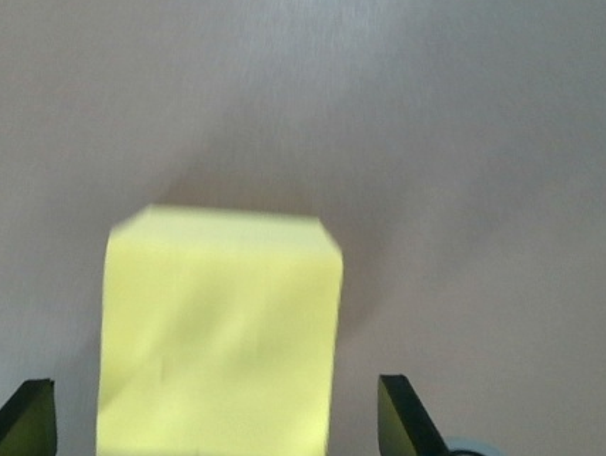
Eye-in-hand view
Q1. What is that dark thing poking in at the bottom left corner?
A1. It's one of the gripper's fingers.

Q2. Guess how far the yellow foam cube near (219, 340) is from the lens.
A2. 145 millimetres.

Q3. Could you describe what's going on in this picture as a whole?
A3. A yellow, block-like object with a creased surface sits between two dark gripper fingers at the bottom of the view. Behind it is a plain, smooth grey surface with soft shadows and a faint sheen. A small bit of something pale blue peeks in at the bottom edge, to the right.

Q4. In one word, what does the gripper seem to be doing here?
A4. Grasping

